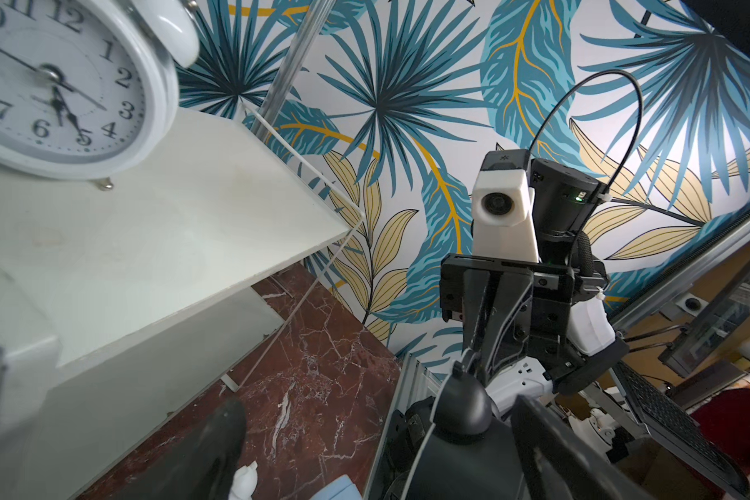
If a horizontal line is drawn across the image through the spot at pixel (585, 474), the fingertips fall above it.
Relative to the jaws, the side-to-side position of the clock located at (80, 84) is 13.6 cm left.
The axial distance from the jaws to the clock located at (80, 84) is 8.4 cm.
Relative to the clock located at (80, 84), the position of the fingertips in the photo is lower.
